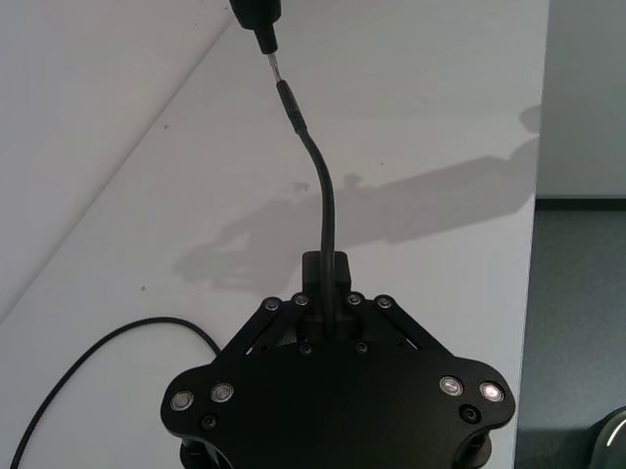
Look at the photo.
- how far apart the spot at (x=236, y=349) and the spot at (x=175, y=215)
Give it in centimetres.
= 33.3
- Find the depth of the spot at (x=425, y=57). Give it in centimetres.
= 44.2
- Determine whether the spot at (x=236, y=349) or the spot at (x=153, y=45) is closer to the camera.
= spot at (x=236, y=349)
